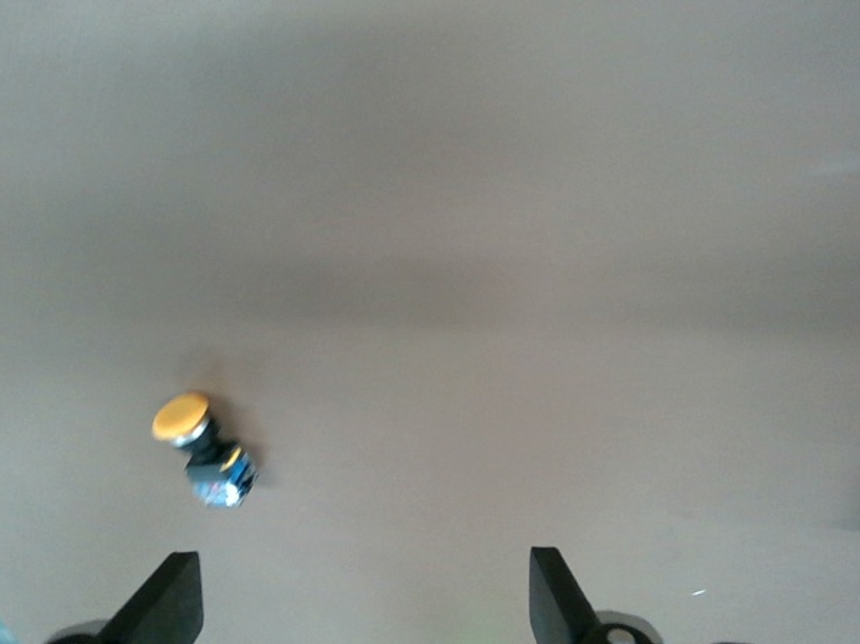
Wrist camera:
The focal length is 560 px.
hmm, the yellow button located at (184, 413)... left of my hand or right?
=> My answer: left.
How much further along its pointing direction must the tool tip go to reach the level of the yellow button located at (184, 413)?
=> About 215 mm.
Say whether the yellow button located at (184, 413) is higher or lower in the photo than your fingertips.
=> The yellow button located at (184, 413) is higher in the photo.
